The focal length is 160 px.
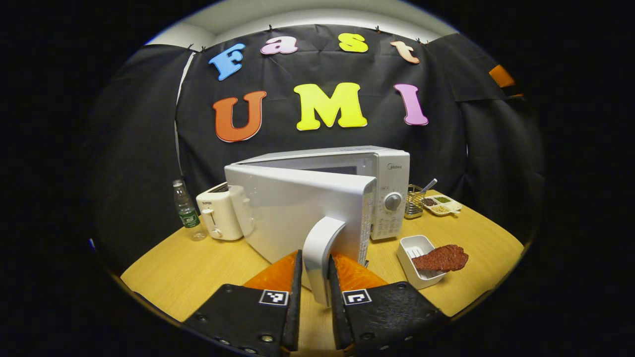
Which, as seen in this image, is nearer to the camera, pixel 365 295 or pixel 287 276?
pixel 365 295

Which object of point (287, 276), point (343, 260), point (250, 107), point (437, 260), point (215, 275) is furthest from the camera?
point (250, 107)

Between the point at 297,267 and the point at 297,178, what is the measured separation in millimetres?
91

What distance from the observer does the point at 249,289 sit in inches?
2.54

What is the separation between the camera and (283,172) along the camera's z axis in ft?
0.571

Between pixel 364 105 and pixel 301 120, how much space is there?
32.6cm

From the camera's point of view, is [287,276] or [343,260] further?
[343,260]

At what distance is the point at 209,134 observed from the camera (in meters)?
0.655

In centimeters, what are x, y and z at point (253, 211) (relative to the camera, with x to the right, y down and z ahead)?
(-10.5, 6.1, 24.8)

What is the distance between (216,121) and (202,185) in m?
0.393

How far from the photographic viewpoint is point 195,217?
1.177 ft

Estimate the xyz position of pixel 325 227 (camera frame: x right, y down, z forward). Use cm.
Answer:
(0.8, 4.4, 12.5)

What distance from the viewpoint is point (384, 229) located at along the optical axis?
328 mm

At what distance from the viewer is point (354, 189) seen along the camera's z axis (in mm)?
114

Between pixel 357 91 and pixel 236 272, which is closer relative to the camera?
pixel 236 272

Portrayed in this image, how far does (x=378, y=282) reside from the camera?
0.251ft

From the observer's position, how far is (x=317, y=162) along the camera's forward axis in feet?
0.981

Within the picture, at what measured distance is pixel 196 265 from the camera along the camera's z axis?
0.834 ft

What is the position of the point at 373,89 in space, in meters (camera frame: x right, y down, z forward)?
(0.303, -0.536, 0.665)

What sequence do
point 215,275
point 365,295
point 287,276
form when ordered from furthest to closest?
point 215,275 → point 287,276 → point 365,295

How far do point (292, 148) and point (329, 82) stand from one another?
43.8cm

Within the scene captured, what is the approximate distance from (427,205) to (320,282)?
1.712ft

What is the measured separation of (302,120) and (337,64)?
0.438m
